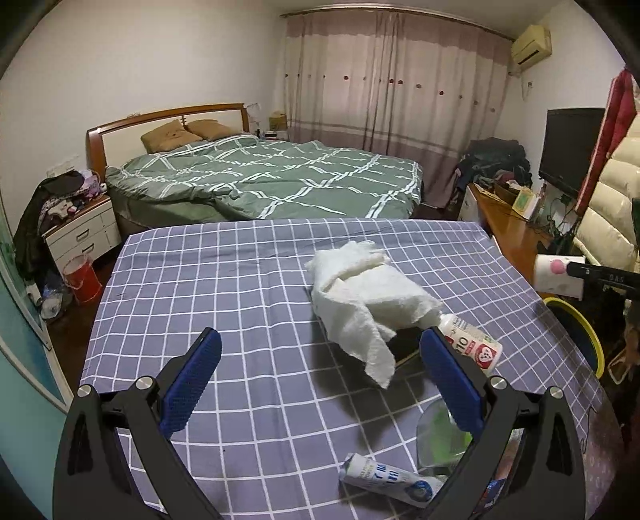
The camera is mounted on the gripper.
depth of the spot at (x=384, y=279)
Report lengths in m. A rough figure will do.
0.21 m

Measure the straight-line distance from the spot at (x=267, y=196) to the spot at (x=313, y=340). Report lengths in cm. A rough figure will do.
86 cm

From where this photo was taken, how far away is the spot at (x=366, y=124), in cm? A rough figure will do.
264 cm

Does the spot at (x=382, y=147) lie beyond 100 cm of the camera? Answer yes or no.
yes

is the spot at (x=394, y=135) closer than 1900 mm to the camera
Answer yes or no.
no

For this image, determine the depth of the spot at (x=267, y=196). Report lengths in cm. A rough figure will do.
98 cm

